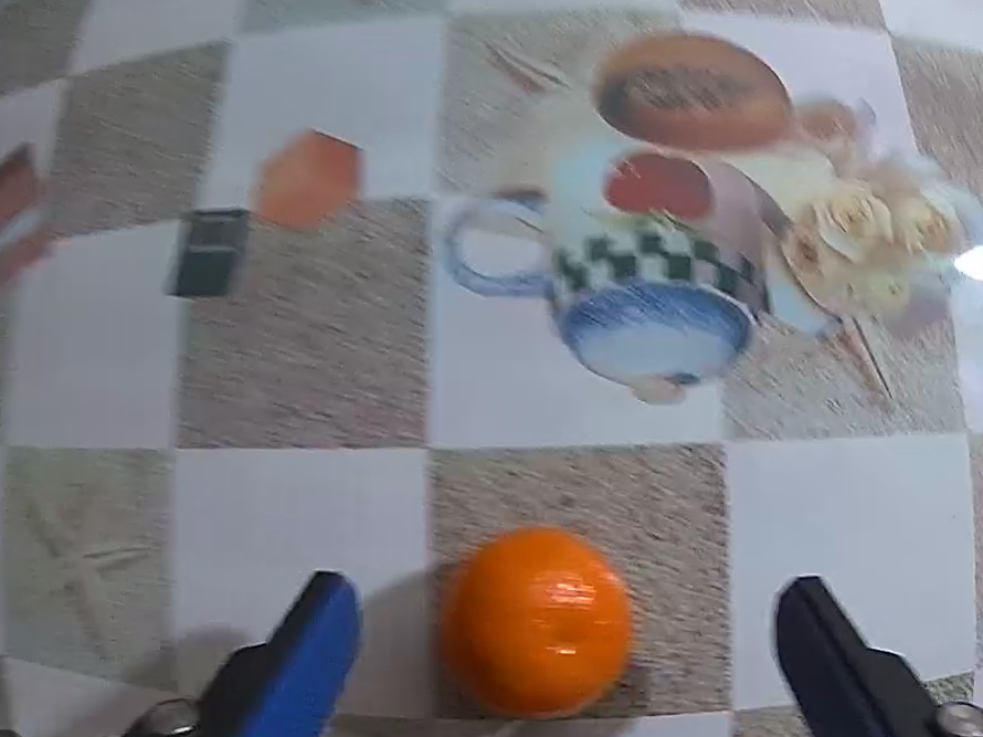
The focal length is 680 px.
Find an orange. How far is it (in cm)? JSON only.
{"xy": [534, 630], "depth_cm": 11.2}
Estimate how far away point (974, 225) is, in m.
0.16
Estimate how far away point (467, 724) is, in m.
0.14
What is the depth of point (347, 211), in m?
0.16
